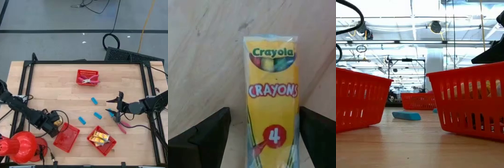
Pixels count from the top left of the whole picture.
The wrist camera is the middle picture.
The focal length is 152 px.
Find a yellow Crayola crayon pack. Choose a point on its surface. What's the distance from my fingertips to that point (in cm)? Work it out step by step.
Where the fingertips would meet: pixel (262, 112), depth ≈ 11.0 cm
Yellow Crayola crayon pack: pixel (272, 101), depth ≈ 8.5 cm
Ahead = object depth − fingertip depth = 8.5 − 11.0 = -2.5 cm
Right of the fingertips ≈ 0.4 cm
Down from the fingertips ≈ -1.0 cm
Distance = √(ahead² + right² + down²) = √((-2.5)² + 0.4² + (-1.0)²) = 2.7 cm
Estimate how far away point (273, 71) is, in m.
0.084
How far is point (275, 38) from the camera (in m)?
0.083
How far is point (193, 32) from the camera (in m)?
0.101
